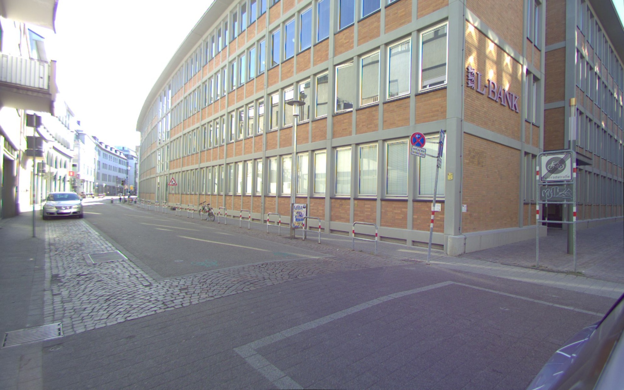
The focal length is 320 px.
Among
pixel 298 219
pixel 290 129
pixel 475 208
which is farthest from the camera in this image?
pixel 290 129

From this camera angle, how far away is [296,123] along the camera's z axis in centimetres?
1491

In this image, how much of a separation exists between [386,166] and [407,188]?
1109mm

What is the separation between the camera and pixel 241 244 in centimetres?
898

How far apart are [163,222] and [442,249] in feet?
40.3

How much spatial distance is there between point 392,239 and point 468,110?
176 inches

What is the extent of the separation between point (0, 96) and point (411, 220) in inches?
542

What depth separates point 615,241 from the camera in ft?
40.0

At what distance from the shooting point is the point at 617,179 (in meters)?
25.0

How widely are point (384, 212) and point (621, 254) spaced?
6633 mm

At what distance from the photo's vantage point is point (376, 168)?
37.6 ft

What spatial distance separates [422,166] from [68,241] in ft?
35.9

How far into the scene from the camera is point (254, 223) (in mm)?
16413

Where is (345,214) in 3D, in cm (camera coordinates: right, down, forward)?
(144, 88, 1243)

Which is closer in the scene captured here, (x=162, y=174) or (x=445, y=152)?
(x=445, y=152)

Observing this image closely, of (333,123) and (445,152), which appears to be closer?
(445,152)

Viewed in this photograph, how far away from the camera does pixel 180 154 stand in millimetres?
30080

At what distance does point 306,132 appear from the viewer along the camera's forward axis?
14.4 meters

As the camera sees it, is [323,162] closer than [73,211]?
Yes

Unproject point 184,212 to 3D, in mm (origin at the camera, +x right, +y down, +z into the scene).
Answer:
(-9594, 1547, 25122)

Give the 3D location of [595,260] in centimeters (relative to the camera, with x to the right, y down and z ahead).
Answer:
(745, 173, 834)

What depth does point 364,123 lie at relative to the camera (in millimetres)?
11764

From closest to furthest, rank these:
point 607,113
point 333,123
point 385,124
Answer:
1. point 385,124
2. point 333,123
3. point 607,113
